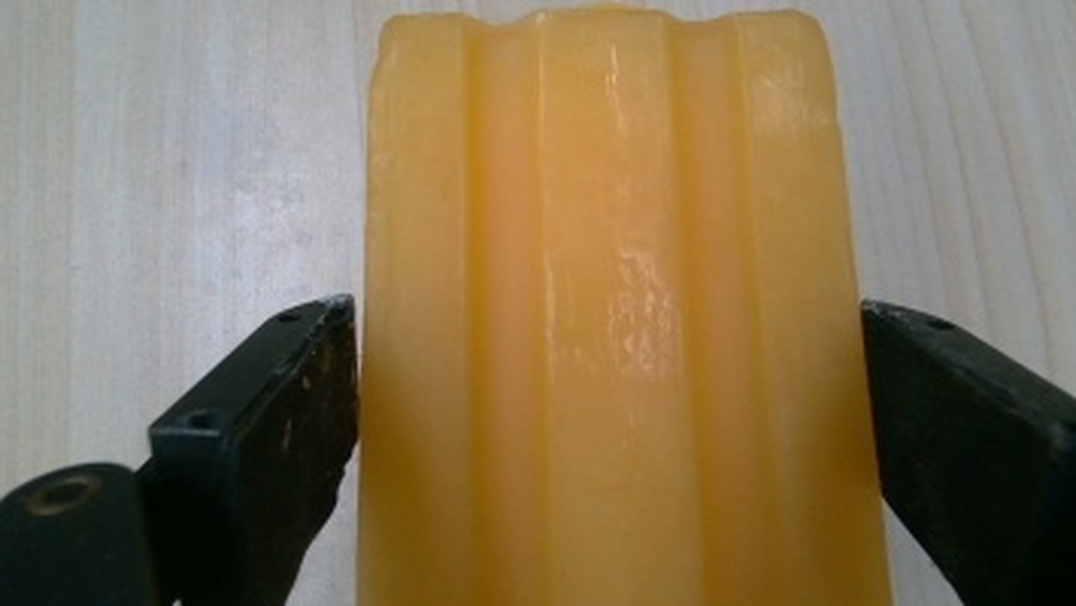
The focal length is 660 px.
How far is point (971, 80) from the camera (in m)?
0.19
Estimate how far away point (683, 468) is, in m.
0.07
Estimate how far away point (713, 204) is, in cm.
8.2
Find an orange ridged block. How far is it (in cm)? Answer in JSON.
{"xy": [619, 489], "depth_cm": 7.4}
